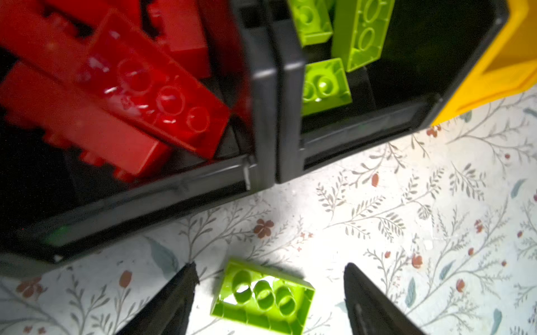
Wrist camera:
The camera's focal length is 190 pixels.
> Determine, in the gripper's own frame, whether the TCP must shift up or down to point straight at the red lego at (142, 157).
up
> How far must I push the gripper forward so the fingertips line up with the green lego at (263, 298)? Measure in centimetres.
1.3
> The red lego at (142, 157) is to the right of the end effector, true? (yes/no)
no
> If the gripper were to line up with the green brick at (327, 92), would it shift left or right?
right
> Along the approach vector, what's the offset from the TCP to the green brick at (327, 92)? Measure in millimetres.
85
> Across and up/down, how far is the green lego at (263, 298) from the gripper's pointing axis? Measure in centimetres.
0.3 to the left, then 4.3 down
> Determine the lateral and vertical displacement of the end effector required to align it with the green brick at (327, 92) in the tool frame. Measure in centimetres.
4.4 to the right, then 7.1 up
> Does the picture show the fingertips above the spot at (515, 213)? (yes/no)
no
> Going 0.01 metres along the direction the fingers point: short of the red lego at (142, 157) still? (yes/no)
yes
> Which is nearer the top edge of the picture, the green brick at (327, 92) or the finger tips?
the green brick at (327, 92)
